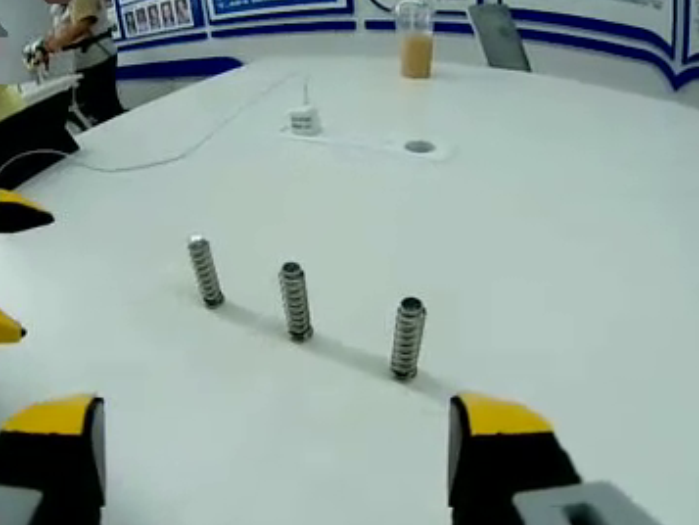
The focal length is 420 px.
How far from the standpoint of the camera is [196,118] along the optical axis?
688mm

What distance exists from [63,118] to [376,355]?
690 millimetres

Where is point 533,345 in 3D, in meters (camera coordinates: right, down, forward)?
(0.124, 0.058, 0.254)

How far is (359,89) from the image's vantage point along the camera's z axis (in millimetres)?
768

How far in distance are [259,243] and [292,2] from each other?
7.927 feet

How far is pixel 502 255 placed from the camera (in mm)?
332

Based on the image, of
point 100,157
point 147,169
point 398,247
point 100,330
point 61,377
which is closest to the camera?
point 61,377

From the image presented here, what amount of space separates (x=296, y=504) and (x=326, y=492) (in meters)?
0.016

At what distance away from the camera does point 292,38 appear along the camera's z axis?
2339mm

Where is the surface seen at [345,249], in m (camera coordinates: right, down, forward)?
(-0.003, -0.011, 0.351)

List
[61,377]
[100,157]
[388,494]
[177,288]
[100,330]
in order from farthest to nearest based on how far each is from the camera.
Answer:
[100,157] → [177,288] → [100,330] → [61,377] → [388,494]

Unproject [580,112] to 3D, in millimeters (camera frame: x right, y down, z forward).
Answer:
(436, -252, 636)

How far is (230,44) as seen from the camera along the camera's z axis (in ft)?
8.437

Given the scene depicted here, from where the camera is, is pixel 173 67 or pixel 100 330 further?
pixel 173 67

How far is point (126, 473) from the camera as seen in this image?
18.4 cm

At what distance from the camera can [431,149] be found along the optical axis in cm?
51.2

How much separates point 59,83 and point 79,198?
1.872 m

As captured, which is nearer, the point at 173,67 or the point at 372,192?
the point at 372,192

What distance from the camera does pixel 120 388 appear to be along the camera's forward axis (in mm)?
232

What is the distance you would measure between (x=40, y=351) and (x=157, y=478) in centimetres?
15.7

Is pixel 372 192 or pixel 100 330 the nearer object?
pixel 100 330

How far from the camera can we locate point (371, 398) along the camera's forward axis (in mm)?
233

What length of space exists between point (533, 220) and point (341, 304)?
21.1 centimetres
